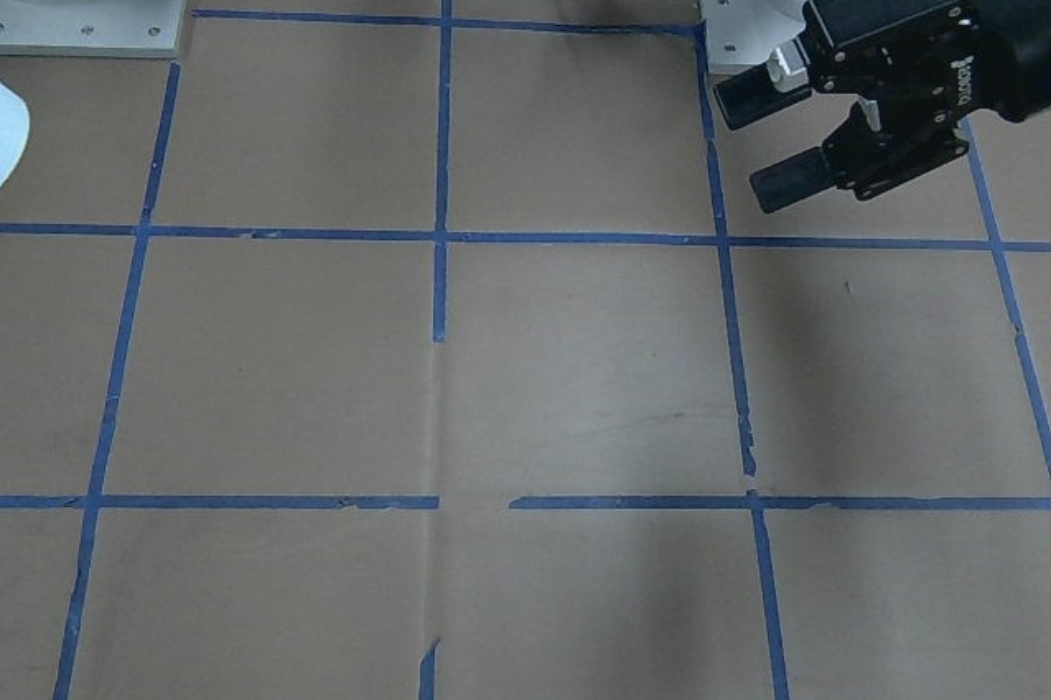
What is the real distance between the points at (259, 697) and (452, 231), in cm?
40.4
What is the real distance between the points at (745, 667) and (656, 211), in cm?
39.0
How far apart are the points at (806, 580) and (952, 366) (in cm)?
23.4
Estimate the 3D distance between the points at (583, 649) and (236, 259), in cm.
42.4
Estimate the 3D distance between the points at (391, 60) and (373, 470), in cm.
40.7
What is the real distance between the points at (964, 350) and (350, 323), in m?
0.502
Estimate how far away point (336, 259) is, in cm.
95.3
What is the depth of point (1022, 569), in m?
0.849
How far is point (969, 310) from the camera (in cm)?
95.7
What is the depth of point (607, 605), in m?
0.822
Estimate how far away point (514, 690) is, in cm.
78.8
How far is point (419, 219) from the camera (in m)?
0.984
